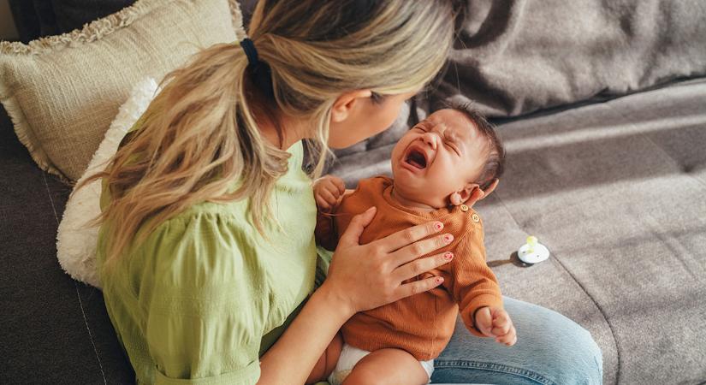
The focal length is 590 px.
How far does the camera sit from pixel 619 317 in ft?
4.40

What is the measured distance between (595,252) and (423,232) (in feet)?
2.13

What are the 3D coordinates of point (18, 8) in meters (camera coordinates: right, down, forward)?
(-0.81, -0.44, 1.42)

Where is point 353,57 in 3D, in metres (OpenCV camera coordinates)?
(0.00, -0.18, 0.80)

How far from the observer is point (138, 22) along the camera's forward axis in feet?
4.08

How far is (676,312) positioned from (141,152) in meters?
1.21

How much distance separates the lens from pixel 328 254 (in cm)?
124

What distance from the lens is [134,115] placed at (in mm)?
1127

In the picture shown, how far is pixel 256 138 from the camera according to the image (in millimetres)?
846

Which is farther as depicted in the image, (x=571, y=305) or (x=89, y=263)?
(x=571, y=305)

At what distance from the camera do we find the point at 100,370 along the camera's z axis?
2.93 feet

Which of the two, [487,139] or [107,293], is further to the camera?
[487,139]

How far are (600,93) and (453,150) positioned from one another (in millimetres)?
1106

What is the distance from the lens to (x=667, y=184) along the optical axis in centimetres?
171

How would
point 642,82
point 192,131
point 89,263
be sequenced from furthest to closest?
point 642,82 > point 89,263 > point 192,131

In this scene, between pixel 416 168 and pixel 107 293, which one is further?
pixel 416 168

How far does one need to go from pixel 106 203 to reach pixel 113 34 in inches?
17.6

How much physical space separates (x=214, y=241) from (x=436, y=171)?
515 millimetres

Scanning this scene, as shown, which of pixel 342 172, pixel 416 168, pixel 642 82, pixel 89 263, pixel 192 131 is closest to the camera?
pixel 192 131

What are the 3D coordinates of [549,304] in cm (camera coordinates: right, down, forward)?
(46, 26, 138)

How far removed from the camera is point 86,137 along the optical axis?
1.15 m

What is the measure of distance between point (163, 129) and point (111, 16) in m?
0.54

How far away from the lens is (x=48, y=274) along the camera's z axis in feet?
3.20
